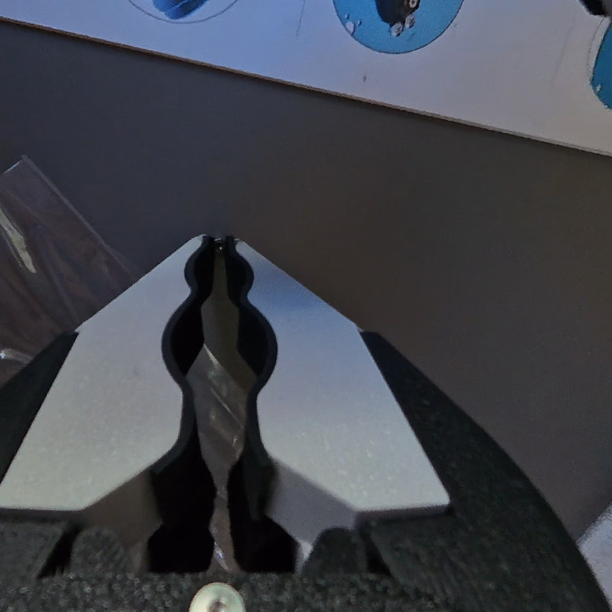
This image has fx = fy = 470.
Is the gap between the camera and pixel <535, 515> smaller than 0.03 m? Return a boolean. False
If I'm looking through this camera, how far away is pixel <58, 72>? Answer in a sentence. Pixel <58, 72> sits 0.127 m from the camera.
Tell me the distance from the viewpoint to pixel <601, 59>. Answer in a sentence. Seen from the camera, pixel <601, 59> lies at a depth of 0.159 m.
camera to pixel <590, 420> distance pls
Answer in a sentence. The distance from the camera to pixel <590, 420> is 0.194 m.
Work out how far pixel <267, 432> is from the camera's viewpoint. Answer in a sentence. The depth at pixel <267, 432> is 0.075 m.
